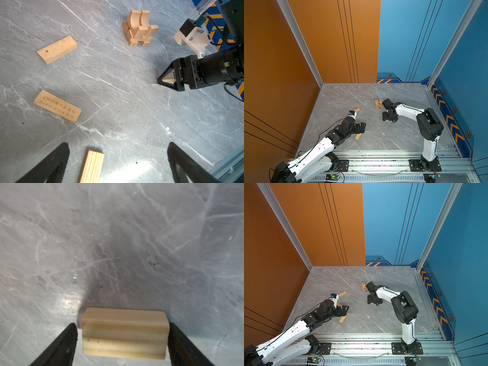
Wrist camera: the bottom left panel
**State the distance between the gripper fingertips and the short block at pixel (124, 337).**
1.1cm.

